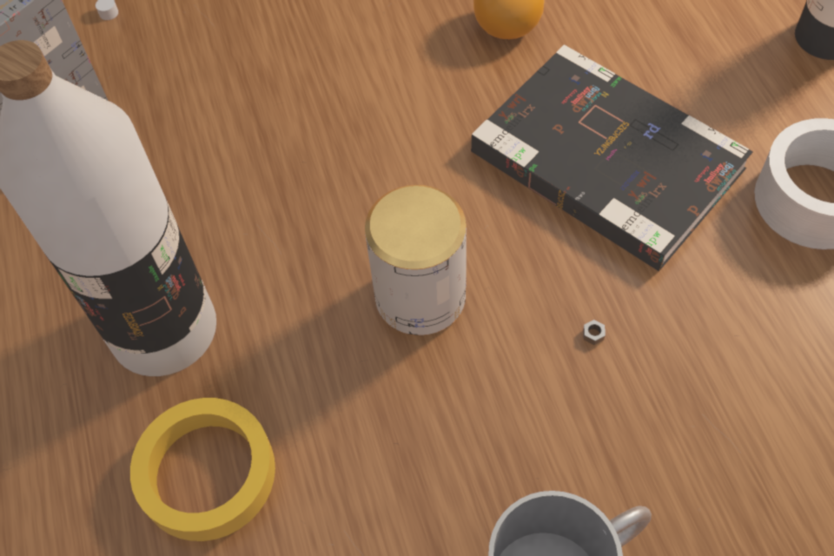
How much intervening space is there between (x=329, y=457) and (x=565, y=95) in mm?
386

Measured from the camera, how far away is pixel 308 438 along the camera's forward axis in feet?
2.47

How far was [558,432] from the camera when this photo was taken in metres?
0.75

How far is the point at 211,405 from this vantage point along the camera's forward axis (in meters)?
0.74

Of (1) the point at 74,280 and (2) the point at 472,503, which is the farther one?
(2) the point at 472,503

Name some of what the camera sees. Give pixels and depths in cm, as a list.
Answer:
- mug [563,527]: 68.5 cm

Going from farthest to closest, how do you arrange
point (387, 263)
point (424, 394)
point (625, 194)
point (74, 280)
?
point (625, 194) → point (424, 394) → point (387, 263) → point (74, 280)

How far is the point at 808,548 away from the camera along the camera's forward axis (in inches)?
27.33

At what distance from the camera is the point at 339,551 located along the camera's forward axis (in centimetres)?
70.6

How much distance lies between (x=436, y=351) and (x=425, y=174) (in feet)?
0.58

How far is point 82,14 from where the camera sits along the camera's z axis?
99.6 cm

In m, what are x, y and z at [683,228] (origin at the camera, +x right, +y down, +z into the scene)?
(0.218, -0.040, 0.807)

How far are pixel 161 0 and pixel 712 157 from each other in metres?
0.57

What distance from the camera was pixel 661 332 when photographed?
0.79 meters

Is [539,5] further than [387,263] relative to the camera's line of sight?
Yes

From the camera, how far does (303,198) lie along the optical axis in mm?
868

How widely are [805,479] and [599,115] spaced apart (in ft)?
1.15

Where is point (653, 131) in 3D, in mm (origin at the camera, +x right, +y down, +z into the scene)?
(206, -128, 860)
